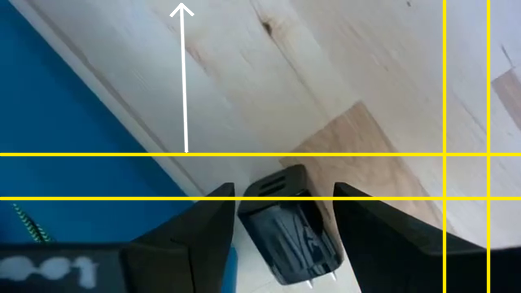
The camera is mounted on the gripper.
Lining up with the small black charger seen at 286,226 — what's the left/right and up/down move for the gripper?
0.1 centimetres to the left / 0.7 centimetres down

